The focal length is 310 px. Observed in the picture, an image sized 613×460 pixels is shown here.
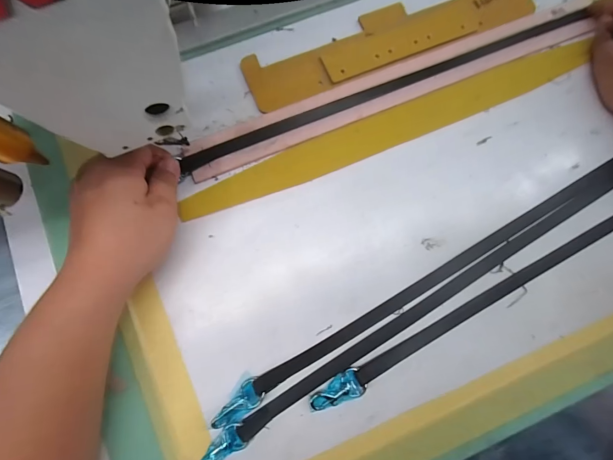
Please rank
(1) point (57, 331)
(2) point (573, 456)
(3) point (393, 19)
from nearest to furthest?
(1) point (57, 331)
(2) point (573, 456)
(3) point (393, 19)

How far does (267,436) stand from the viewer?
10.11 inches

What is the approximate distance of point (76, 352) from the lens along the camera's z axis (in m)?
0.211

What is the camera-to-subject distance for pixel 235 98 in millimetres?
319

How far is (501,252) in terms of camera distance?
0.966 ft

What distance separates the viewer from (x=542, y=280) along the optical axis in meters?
0.286

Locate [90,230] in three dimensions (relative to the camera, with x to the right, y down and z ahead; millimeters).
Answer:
(-155, 0, 223)

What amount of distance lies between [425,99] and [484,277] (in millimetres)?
185

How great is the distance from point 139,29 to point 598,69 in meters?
0.423

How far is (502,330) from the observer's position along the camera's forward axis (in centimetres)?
27.9

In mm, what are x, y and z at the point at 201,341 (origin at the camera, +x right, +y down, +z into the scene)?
(-92, 99, 273)

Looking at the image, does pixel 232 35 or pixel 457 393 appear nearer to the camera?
pixel 457 393

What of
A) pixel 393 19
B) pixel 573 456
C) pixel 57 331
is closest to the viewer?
pixel 57 331

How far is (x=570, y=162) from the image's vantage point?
30.9 cm

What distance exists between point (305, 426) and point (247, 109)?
0.300 m

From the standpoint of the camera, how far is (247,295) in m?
0.285

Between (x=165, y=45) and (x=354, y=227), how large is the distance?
20.3 cm

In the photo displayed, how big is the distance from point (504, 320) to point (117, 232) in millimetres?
331

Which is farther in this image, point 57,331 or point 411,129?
point 411,129

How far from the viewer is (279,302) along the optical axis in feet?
0.935

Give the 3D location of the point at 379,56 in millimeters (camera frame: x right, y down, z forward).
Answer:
(75, -178, 319)

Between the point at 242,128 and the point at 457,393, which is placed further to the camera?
the point at 242,128

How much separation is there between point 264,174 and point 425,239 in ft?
0.546
